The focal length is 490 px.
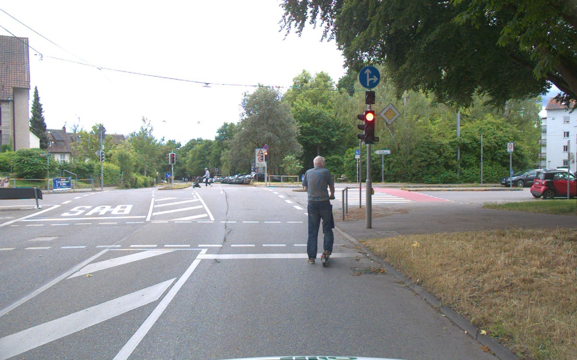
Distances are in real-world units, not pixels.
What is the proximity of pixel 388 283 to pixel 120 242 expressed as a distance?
6.38 meters

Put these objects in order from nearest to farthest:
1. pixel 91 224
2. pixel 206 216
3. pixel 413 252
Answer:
pixel 413 252
pixel 91 224
pixel 206 216

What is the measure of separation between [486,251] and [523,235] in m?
2.12

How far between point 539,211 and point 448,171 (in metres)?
28.9

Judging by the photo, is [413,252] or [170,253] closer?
[413,252]

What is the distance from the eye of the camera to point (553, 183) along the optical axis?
26269mm

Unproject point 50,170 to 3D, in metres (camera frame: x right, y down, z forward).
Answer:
(-18.83, -0.51, 37.56)

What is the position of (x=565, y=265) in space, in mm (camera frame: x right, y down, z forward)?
(3464, 1077, 6174)

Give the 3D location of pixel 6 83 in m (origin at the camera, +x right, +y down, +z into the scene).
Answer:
(-26.23, -8.13, 44.33)

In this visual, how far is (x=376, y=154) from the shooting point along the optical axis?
149 feet

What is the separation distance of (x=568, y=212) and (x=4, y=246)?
1585 centimetres

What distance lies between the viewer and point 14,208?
20901 mm

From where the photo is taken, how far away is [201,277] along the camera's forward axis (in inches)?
286

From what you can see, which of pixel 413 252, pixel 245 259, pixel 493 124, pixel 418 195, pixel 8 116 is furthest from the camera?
pixel 493 124

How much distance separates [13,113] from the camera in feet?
147

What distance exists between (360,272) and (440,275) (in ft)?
5.64

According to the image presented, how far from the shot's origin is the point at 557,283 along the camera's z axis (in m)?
5.40

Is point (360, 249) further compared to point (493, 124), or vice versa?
point (493, 124)

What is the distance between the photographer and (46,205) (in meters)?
21.7

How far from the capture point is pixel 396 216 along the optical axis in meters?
16.5

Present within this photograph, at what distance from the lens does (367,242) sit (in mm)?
10255

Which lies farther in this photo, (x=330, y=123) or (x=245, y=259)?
(x=330, y=123)

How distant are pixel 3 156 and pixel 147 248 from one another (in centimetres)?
3507
